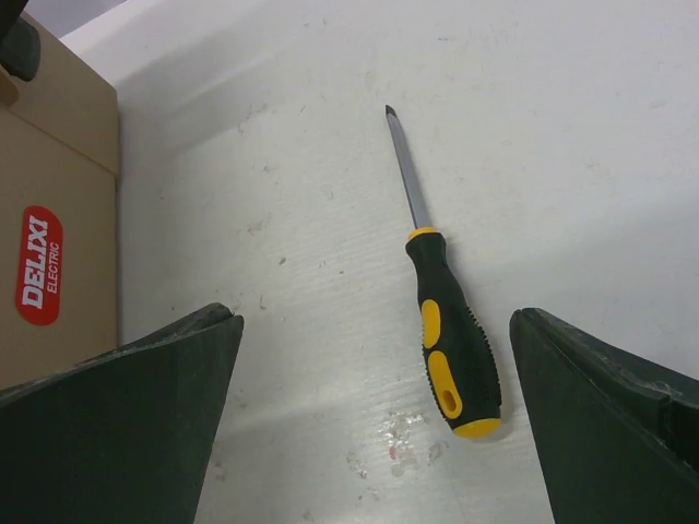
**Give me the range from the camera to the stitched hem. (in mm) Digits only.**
No stitched hem in this image

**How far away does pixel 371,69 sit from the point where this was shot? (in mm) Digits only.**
317

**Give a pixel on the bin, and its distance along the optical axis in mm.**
43,143, 315 millimetres

